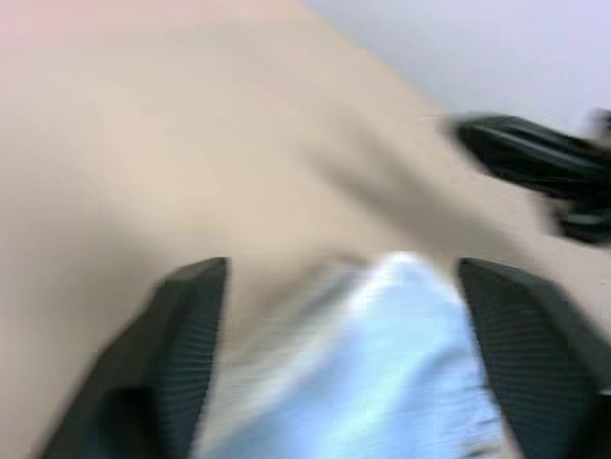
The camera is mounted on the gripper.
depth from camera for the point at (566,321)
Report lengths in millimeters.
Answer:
68 mm
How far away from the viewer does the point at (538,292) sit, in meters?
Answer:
0.075 m
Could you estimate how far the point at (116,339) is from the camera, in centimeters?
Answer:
6.5 cm
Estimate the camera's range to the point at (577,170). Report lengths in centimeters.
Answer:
20.4 cm
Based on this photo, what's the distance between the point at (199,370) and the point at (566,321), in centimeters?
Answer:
6.5 cm
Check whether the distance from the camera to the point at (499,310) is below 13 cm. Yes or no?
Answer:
Yes
